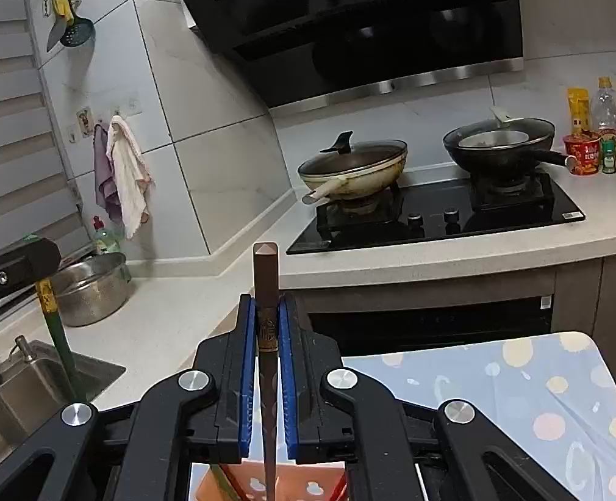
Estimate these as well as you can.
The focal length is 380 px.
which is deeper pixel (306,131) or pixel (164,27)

pixel (306,131)

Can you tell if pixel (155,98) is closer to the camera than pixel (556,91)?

yes

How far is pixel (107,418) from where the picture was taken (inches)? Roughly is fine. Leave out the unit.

3

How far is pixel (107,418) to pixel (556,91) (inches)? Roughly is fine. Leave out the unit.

54

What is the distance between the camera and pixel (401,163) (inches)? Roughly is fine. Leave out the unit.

38

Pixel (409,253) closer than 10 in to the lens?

no

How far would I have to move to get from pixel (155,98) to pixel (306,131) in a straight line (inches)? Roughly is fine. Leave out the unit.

25

